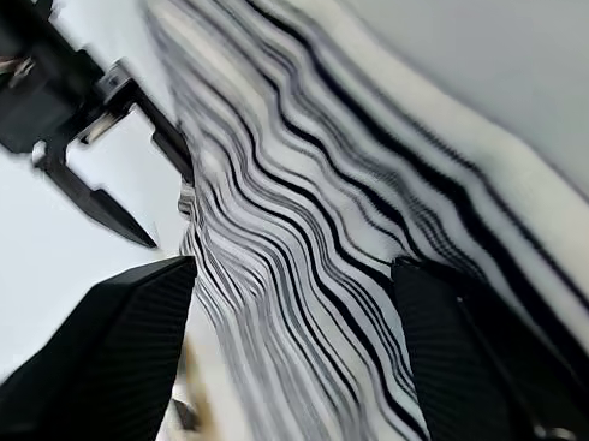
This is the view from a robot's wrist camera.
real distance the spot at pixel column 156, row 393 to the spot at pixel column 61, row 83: 198 mm.
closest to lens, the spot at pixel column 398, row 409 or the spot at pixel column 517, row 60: The spot at pixel column 517, row 60.
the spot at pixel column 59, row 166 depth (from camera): 218 mm.
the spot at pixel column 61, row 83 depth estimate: 206 mm.
